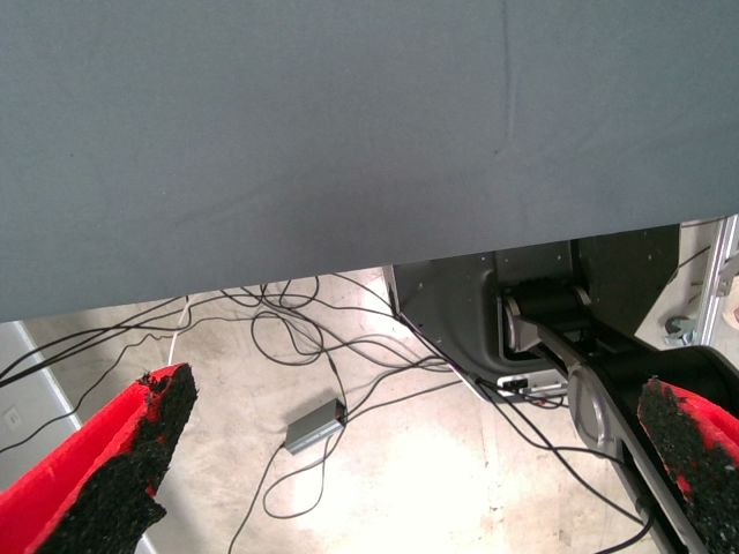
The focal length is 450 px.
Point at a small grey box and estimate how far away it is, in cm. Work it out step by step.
Position in the image: (315, 427)
Edge pixels: (283, 445), (345, 409)
Size in pixels = √((345 − 283)² + (445 − 409)²) = 72 px
True size ≈ 22.3 cm
Depth = focal length × true size / size in pixels = 450 × 22.3 / 72 = 139.4 cm
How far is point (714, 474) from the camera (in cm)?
7.6
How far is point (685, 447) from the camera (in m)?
0.08
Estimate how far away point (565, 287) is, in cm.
96.9
